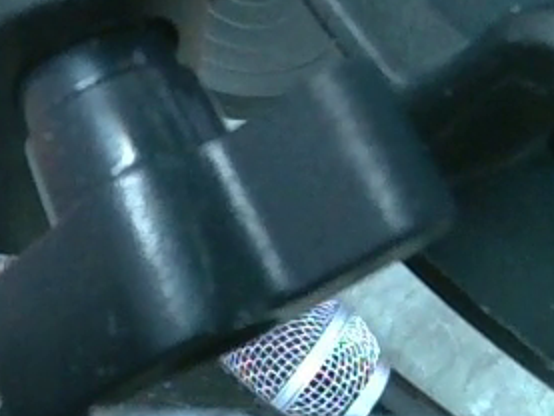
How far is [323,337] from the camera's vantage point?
275mm

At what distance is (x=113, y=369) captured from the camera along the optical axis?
73 mm

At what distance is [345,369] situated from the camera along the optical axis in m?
0.275

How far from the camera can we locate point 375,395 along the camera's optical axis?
0.278 meters

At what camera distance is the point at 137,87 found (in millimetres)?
85

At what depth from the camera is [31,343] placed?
7.6 centimetres

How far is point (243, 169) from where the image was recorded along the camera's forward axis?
0.080m

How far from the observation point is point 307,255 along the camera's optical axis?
7.8 cm

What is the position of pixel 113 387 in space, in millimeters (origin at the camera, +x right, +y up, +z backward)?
(-14, -15, -73)

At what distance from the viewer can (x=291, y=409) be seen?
0.882 ft
